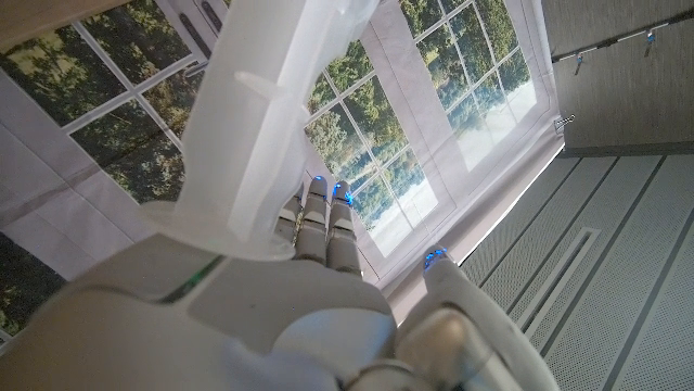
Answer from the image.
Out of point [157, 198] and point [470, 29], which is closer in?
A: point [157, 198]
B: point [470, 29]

A

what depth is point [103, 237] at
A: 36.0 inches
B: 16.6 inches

B

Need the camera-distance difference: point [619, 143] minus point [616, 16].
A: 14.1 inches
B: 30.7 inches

A

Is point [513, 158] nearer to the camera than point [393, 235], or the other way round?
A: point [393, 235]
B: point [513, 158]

A

